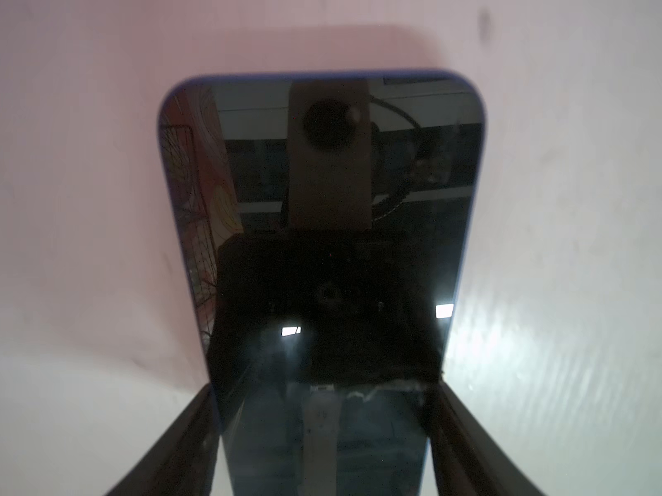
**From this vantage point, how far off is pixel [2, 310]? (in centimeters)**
I'd estimate 8.1 cm.

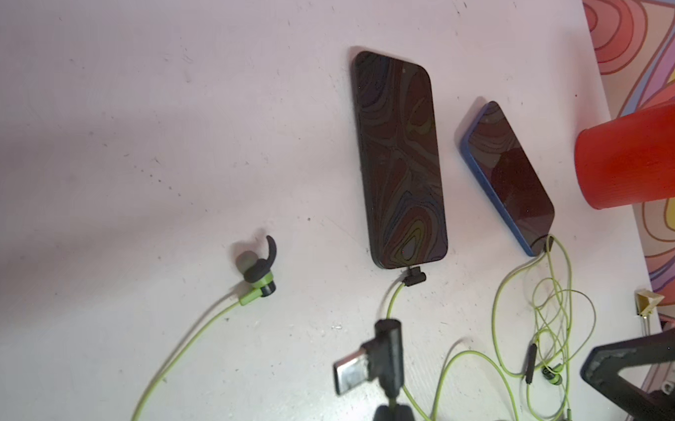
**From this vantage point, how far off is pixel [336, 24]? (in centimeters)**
I'd estimate 24.9 cm.

